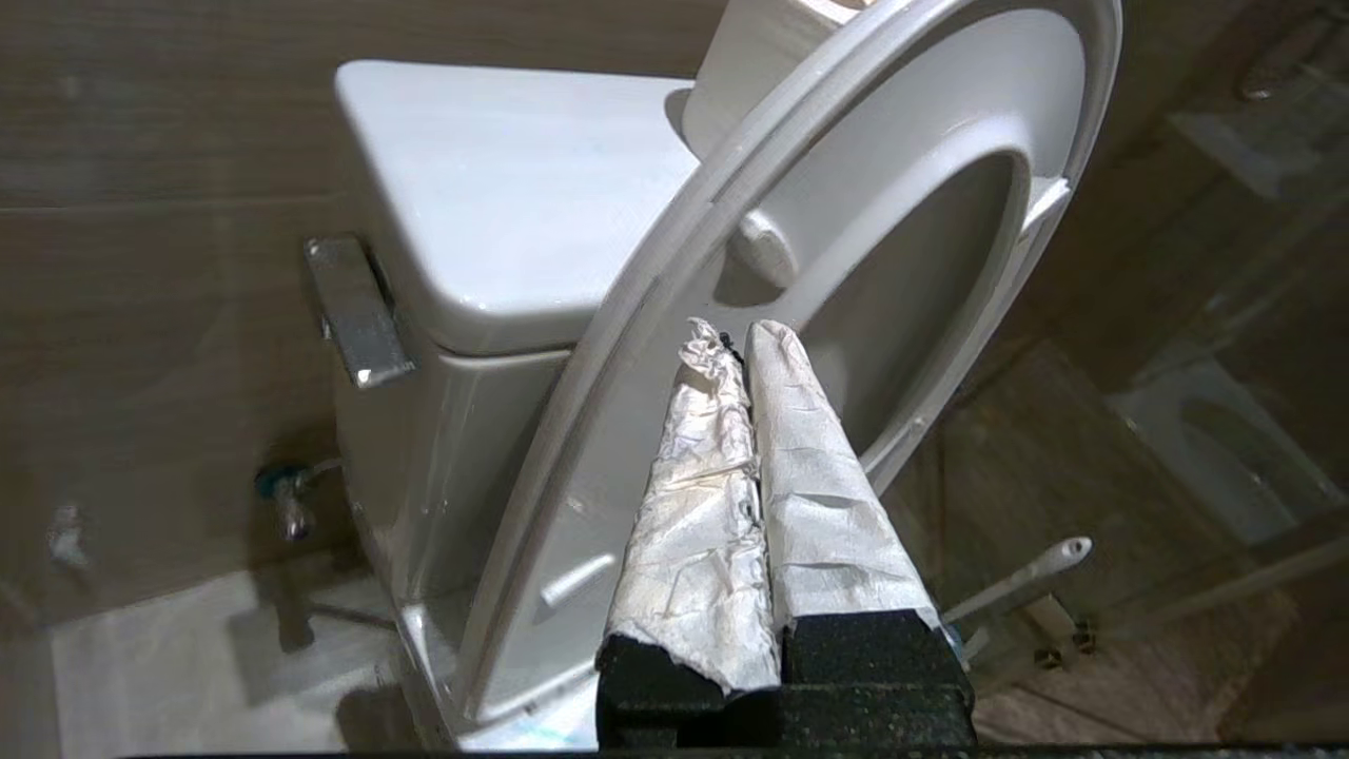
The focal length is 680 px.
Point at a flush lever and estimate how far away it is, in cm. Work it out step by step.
Location: (354, 311)
Opposite edges: (323, 321), (384, 296)
Size in the image = √((384 − 323)² + (321 − 296)²) = 66 px
Actual size ≈ 2.7 cm
Depth = focal length × actual size / size in the image = 680 × 2.7 / 66 = 27.8 cm
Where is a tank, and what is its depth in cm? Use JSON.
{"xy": [506, 199], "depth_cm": 29.9}
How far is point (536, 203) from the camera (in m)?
0.305
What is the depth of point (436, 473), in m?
0.338
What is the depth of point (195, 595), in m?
0.828
